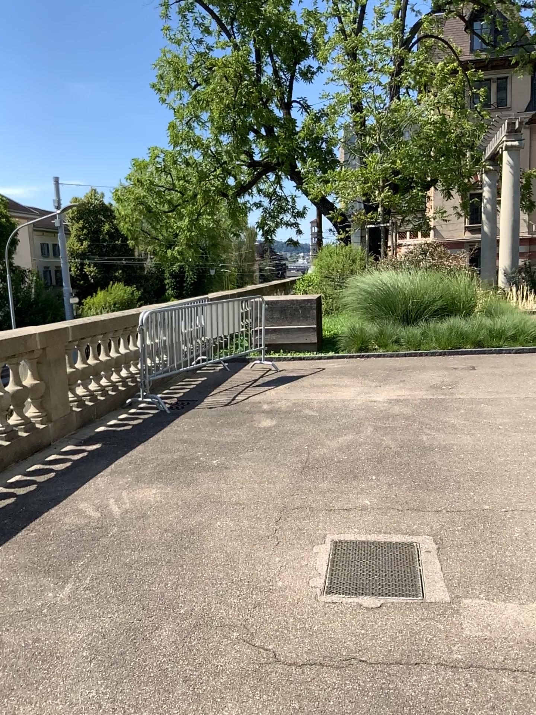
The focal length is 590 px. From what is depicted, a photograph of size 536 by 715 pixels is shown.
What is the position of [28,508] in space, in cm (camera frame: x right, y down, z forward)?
(-160, 106, 398)

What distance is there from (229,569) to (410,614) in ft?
3.07

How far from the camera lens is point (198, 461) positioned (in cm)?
483

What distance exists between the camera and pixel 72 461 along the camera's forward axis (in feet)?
16.3

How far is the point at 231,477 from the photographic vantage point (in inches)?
172

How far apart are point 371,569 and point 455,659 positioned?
704 mm

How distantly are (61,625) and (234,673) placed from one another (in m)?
0.88

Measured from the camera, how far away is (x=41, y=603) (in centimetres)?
283

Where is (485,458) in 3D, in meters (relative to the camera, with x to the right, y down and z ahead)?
(1.59, 0.79, 4.32)

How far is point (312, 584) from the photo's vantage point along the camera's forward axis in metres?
2.80

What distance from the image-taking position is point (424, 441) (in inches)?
191

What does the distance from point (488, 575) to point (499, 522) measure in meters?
0.59

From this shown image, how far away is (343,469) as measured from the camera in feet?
14.3

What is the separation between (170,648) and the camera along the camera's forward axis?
2.41 metres

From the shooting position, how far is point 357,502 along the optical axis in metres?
3.70

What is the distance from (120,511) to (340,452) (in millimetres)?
1804

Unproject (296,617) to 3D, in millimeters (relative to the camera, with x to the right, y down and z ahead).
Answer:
(125, 1148, 2549)
